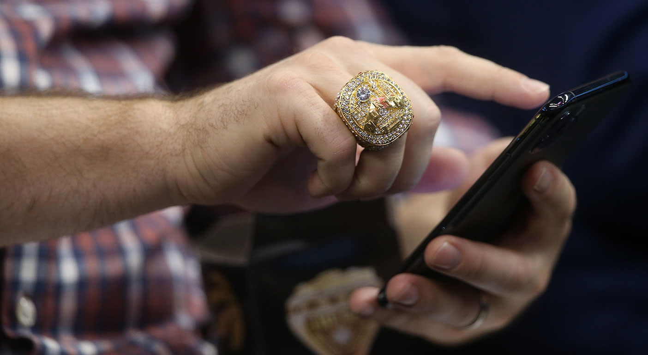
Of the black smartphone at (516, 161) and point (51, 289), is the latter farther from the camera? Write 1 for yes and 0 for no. 1
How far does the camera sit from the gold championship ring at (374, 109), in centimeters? I'd estimate 31.4 cm.
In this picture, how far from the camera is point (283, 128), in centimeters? About 32.6 cm from the camera.
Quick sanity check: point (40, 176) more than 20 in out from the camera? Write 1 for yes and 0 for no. 0
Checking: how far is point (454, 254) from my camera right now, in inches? Looks like 13.9 in.
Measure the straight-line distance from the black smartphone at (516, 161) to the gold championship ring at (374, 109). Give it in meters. 0.067 m
